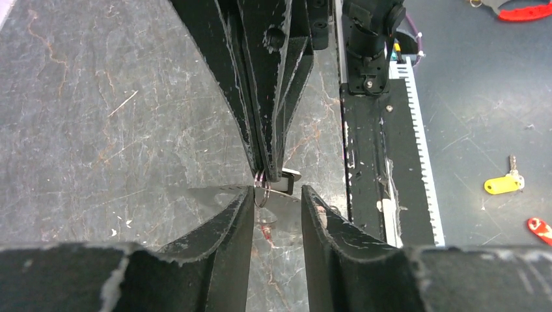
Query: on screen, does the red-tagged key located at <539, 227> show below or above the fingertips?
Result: Below.
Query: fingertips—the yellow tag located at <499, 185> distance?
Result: Approximately 16.5 inches.
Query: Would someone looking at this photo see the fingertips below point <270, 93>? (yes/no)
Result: Yes.
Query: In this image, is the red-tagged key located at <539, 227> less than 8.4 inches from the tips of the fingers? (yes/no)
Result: No.
